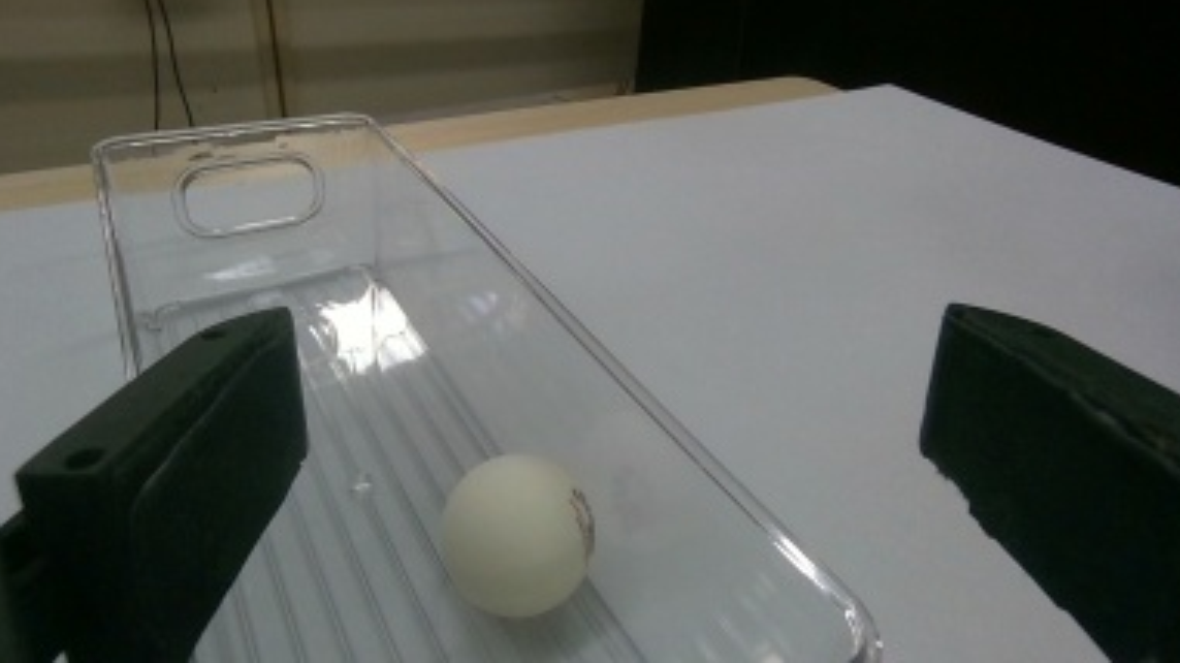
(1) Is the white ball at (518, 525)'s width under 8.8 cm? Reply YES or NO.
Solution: YES.
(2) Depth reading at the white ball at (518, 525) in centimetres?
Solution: Around 16 cm.
